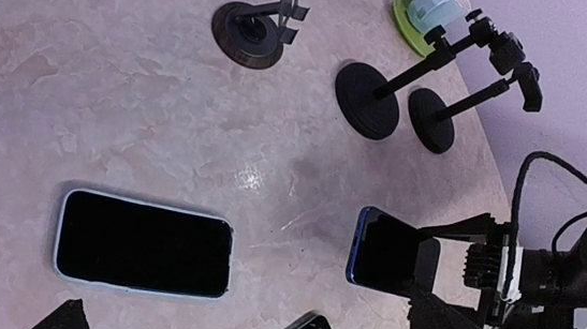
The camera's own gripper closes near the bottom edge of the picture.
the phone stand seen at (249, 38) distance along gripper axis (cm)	37
